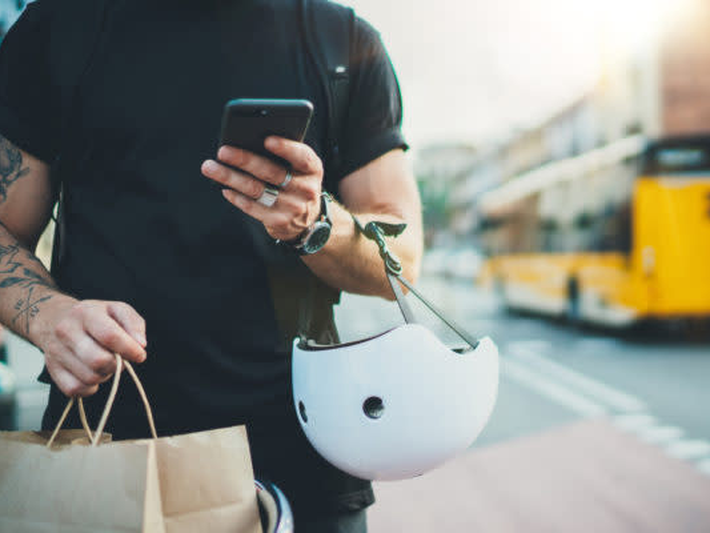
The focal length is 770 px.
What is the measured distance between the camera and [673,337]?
497 inches

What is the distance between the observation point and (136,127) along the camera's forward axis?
1278mm

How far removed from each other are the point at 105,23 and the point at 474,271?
134 feet

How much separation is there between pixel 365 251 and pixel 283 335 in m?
0.21

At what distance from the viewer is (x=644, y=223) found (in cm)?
1143

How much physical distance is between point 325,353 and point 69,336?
33cm

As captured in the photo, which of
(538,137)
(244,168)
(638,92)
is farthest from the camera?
(538,137)

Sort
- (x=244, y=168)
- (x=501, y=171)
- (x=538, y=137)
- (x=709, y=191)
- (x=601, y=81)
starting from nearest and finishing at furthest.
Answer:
(x=244, y=168) → (x=709, y=191) → (x=601, y=81) → (x=538, y=137) → (x=501, y=171)

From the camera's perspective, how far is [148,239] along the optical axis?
1272 millimetres

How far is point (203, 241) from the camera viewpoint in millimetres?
1269

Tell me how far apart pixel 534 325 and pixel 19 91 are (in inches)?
605

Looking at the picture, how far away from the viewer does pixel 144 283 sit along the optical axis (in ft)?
4.17

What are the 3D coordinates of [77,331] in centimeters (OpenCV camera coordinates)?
(-36, 8, 103)

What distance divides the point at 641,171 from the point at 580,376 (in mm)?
4037

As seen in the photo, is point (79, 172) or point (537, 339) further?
point (537, 339)

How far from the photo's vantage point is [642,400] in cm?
740

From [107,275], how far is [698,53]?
2891 centimetres

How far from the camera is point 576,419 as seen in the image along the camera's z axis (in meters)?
6.75

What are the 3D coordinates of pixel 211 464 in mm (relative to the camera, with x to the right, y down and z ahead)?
(-190, 261, 1029)

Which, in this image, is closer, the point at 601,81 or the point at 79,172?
the point at 79,172

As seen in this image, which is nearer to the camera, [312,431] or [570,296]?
[312,431]

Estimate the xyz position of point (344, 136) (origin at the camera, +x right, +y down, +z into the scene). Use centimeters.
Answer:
(-2, -23, 139)

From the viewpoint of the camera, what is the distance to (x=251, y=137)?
96 cm
